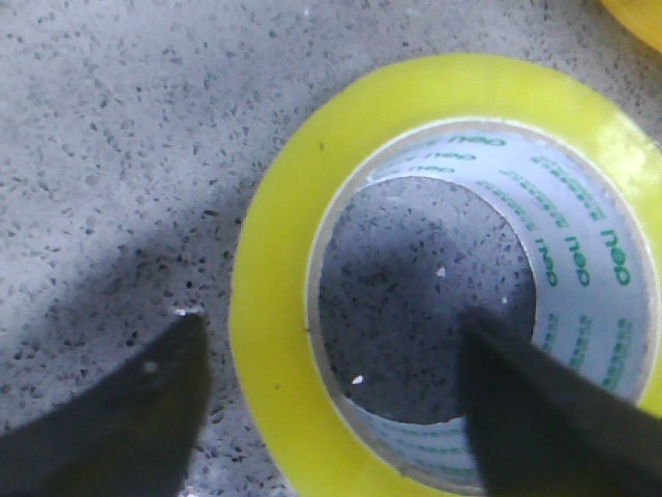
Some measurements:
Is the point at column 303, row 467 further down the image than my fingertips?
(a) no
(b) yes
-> (b)
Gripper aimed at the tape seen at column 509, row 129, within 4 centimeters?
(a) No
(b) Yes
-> (a)
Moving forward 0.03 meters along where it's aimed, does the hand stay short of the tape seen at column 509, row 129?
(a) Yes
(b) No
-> (b)
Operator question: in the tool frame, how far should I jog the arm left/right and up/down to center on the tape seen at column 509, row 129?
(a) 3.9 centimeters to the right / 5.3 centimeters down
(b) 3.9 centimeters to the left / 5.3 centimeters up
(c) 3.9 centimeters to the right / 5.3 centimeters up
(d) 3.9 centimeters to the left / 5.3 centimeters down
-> (c)
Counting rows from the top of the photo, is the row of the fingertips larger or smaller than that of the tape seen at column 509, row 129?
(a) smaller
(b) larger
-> (b)
